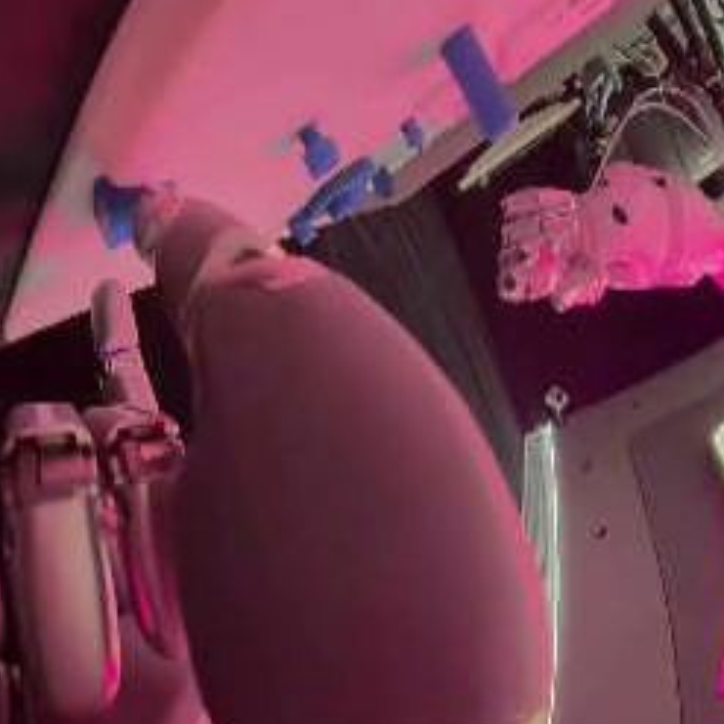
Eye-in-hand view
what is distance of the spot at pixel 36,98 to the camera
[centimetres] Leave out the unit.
6.0
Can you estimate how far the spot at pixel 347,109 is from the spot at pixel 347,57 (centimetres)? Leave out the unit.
4.0
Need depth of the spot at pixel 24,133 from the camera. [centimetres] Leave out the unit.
6.4
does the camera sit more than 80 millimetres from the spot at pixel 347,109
Yes
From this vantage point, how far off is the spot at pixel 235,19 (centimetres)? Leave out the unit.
6.4
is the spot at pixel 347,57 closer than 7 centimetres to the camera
No
